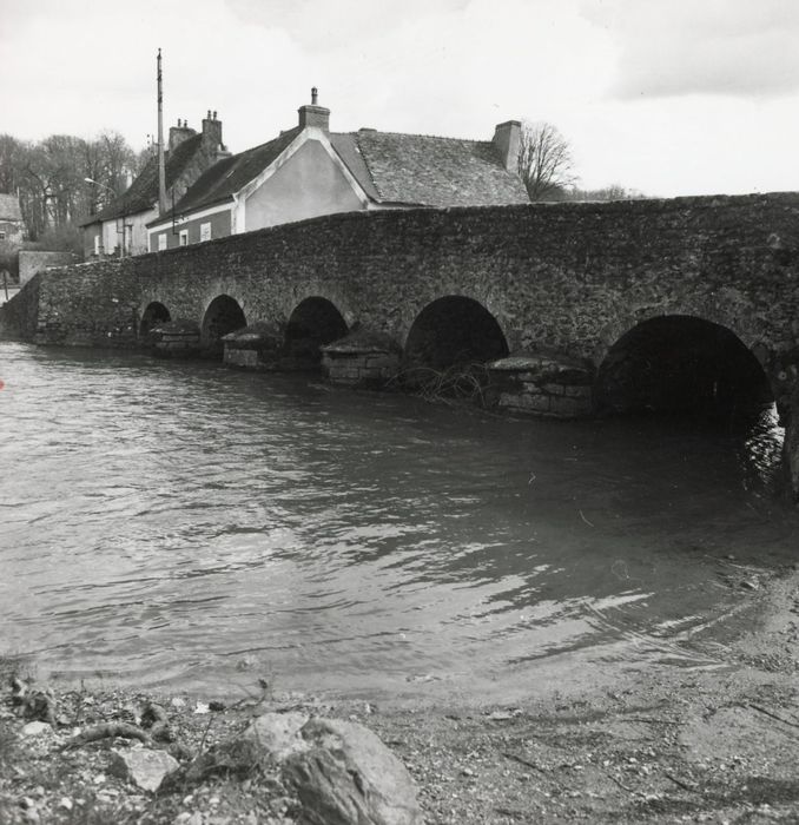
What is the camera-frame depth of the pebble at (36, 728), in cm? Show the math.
Edge pixels: (21, 729), (51, 729)
Real size across the line of sight ≈ 10.4 cm
Size in the image = 51 - 21 = 30 px
Focal length ≈ 770 px
Depth = focal length · real size / size in the image = 770 · 10.4 / 30 = 266.9 cm
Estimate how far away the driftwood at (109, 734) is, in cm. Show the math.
Edge pixels: (65, 742), (151, 737)
Real size across the line of sight ≈ 30.2 cm
Size in the image = √((151 - 65)² + (742 - 737)²) = 86 px
Depth = focal length · real size / size in the image = 770 · 30.2 / 86 = 270.4 cm
